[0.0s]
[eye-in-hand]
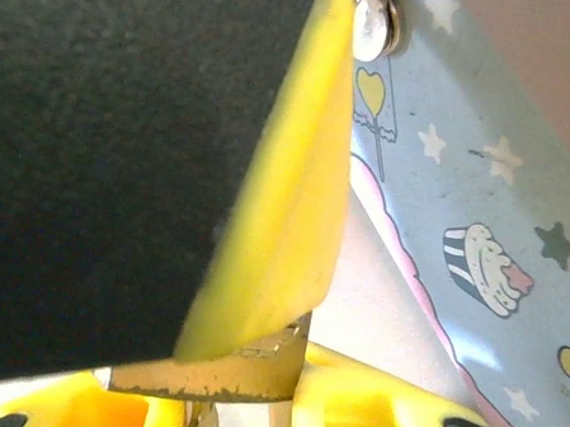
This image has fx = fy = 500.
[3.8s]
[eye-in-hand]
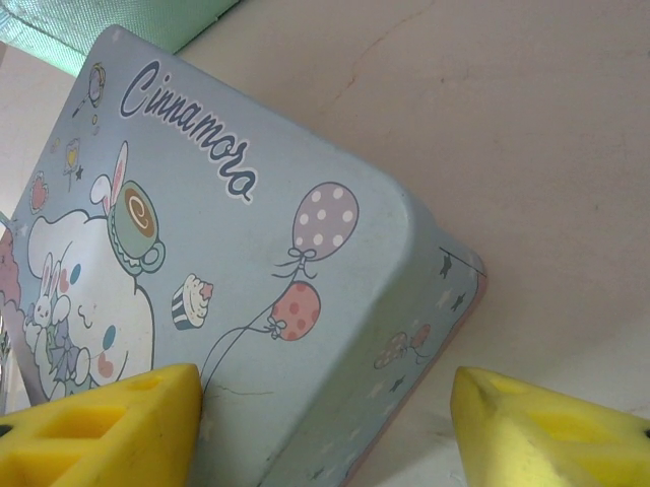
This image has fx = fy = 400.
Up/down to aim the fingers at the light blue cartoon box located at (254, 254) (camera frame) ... up
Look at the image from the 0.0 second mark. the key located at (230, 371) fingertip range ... 30 mm
